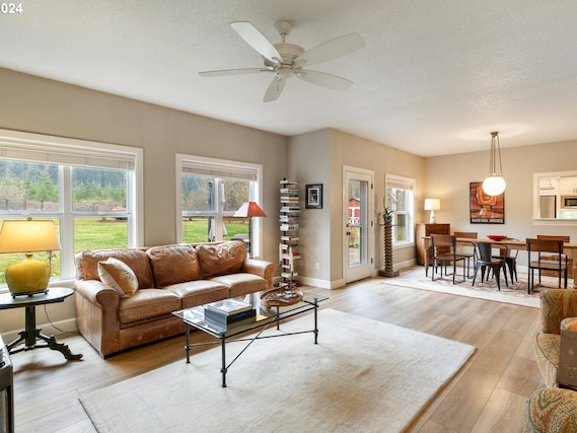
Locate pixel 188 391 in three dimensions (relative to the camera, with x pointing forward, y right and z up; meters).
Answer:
(2.25, -0.71, -1.25)

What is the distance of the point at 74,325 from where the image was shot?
347cm

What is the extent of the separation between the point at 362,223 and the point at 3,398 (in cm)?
530

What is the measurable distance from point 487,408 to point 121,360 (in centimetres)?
287

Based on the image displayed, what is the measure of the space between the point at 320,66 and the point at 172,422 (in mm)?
3023

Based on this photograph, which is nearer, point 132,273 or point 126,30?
point 126,30

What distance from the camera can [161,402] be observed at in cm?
213

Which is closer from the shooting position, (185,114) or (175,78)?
(175,78)

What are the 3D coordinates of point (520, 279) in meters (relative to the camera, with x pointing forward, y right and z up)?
(5.64, 4.35, -1.17)

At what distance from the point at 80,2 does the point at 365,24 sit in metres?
1.92

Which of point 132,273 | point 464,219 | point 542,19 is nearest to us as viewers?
point 542,19

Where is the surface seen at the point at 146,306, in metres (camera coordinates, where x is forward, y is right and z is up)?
(2.98, -1.33, -0.85)

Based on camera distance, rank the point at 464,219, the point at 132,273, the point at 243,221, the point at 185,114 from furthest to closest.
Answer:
the point at 464,219 → the point at 243,221 → the point at 185,114 → the point at 132,273

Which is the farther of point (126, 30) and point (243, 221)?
point (243, 221)

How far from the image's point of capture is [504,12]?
206 cm

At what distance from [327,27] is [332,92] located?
51.5 inches

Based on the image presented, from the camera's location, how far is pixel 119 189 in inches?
155

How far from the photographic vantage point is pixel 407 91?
353cm

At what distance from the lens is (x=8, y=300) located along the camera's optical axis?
267cm

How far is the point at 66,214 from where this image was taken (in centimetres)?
354

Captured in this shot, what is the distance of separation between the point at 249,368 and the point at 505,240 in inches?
194

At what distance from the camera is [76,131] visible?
11.4 feet

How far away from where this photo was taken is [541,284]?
5.16 meters
